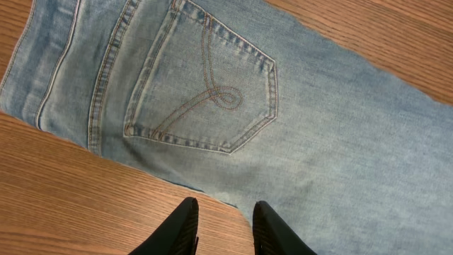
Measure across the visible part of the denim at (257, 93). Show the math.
True size ~ 22.2 cm
Edges: (212, 196), (292, 17)
Size in pixels = sqrt((292 - 212)**2 + (196 - 17)**2) = 196 px
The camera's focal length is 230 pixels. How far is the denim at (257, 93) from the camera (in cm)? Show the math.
Depth = focal length * true size / size in pixels = 230 * 22.2 / 196 = 26.1 cm
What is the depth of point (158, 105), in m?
0.26
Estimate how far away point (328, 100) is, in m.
0.26
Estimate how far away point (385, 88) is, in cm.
26.1
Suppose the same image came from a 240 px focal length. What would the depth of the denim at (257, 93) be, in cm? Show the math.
Depth = focal length * true size / size in pixels = 240 * 22.2 / 196 = 27.2 cm
